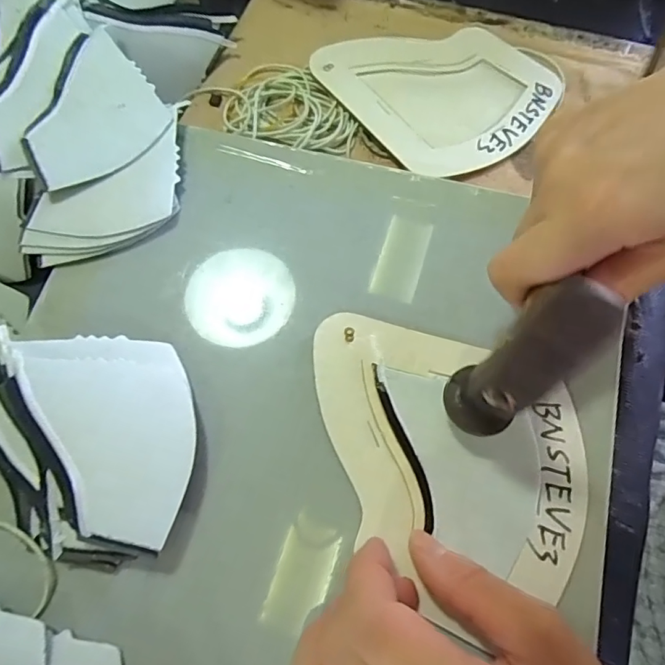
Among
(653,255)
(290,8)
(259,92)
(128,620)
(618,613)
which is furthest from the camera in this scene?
(290,8)

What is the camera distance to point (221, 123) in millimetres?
307

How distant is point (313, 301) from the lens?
24.3 cm

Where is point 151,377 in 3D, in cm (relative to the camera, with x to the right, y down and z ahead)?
(-8.2, 2.1, 21.8)

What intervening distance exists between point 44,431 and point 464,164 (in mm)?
259

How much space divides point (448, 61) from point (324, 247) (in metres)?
0.164

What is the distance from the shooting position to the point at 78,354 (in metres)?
0.217

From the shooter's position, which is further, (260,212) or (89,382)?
(260,212)

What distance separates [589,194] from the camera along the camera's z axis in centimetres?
16.8

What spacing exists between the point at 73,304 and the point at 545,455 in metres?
0.237

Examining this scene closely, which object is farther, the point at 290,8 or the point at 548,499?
the point at 290,8

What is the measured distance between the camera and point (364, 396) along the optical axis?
226mm

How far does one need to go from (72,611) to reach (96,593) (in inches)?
0.44

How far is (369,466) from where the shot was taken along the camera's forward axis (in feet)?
0.709

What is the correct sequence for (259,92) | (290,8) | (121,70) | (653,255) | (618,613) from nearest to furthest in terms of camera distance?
(653,255) → (618,613) → (121,70) → (259,92) → (290,8)

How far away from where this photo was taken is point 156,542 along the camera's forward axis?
0.194 meters

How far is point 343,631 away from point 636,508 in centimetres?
16.9

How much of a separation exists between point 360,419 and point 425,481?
1.56 inches

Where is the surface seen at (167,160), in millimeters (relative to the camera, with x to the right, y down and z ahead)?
(-89, -93, 261)

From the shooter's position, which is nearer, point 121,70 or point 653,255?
point 653,255

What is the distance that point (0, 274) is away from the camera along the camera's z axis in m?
0.292

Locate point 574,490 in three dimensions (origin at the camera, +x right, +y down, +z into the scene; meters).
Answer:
(0.105, 0.069, 0.210)

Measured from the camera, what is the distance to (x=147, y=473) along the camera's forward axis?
0.199 metres
